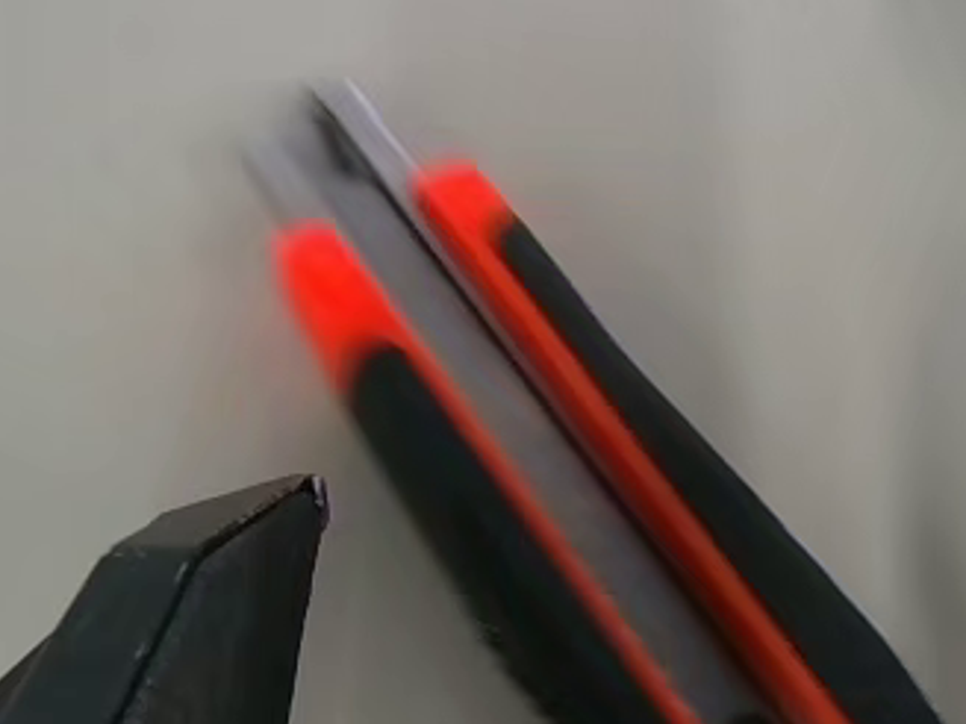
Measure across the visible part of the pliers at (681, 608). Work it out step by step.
Actual span ~ 3.3 cm
Edges: (533, 699), (794, 539)
Span in pixels = sqrt((794 - 533)**2 + (699 - 539)**2) = 306 px
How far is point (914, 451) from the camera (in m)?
0.151
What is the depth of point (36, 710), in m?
0.064
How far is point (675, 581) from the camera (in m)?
0.128
